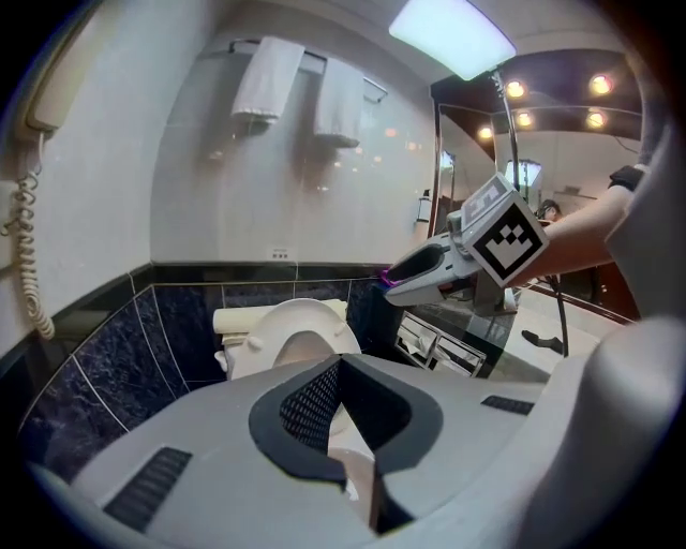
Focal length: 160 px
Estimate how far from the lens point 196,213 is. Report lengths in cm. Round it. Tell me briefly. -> Looks like 35 cm.
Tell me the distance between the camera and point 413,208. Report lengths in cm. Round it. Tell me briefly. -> Estimated at 73 cm.
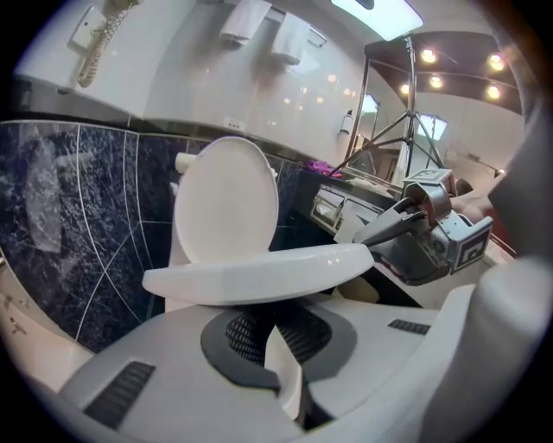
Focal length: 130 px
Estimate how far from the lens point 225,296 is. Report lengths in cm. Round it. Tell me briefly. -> Looks like 7 cm.
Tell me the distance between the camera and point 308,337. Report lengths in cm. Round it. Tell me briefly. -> Estimated at 7 cm.
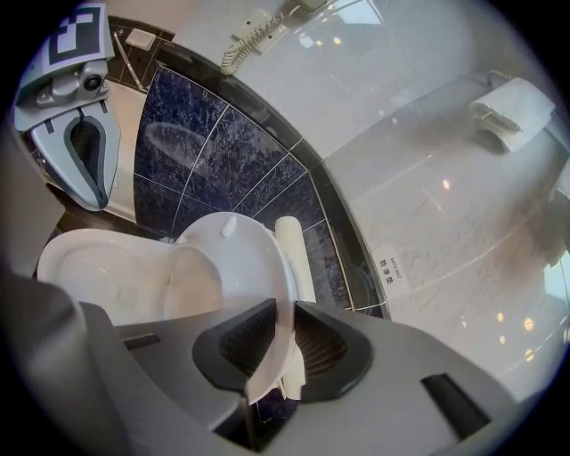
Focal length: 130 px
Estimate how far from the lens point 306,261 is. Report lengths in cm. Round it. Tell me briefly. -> Looks like 33 cm.
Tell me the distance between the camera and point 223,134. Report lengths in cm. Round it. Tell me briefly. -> Estimated at 32 cm.
